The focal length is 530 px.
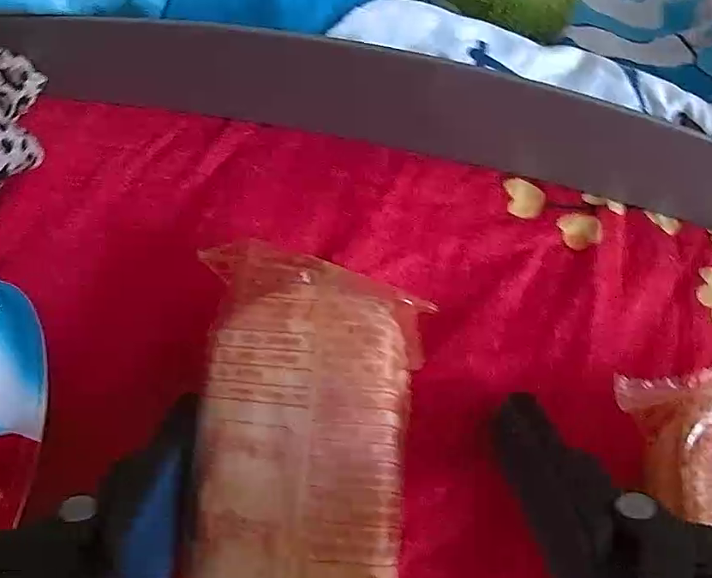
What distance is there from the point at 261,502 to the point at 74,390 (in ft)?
0.194

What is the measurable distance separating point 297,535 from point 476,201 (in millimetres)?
103

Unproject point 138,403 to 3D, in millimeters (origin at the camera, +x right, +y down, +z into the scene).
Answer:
(-50, 27, 113)

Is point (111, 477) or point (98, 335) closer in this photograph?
point (111, 477)

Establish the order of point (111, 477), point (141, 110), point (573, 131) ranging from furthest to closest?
point (141, 110), point (573, 131), point (111, 477)

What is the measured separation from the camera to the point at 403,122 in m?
0.145

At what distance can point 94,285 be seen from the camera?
0.412 ft

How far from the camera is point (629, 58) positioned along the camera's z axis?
0.180 meters

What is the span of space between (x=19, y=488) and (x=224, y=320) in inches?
2.47

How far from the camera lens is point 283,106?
147 mm

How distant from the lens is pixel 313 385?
0.096m

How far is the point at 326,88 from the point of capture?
13.9cm

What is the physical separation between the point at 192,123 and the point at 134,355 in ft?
0.251

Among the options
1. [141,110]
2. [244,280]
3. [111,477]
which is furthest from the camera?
[141,110]

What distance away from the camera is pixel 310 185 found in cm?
14.5

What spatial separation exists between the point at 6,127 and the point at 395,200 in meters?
0.125

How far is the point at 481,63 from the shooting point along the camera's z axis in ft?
0.416

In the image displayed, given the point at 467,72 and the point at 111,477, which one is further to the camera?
the point at 467,72

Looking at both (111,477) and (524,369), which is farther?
(524,369)

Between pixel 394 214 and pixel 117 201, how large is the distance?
0.079 metres

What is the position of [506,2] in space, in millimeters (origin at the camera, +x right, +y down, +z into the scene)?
(55, -103, 165)

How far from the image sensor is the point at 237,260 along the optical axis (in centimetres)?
11.5

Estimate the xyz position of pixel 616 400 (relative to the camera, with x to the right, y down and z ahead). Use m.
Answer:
(0.065, 0.029, 0.118)
